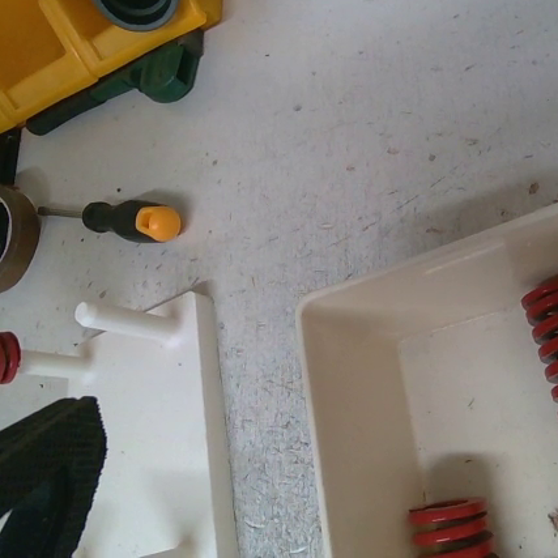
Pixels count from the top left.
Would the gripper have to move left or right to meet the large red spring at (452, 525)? Right, judging by the image.
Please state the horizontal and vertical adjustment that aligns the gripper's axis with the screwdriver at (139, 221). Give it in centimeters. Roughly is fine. To line the gripper up with the screwdriver at (139, 221) in its own frame, it should move 12 cm to the left and 6 cm down.
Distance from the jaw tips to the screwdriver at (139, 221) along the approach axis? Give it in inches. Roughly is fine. 9 in or so.
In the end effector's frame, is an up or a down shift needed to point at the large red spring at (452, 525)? In gripper coordinates, the vertical direction toward the large red spring at (452, 525) is down.
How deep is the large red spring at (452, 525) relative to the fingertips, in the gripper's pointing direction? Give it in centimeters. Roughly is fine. Something like 4 cm.
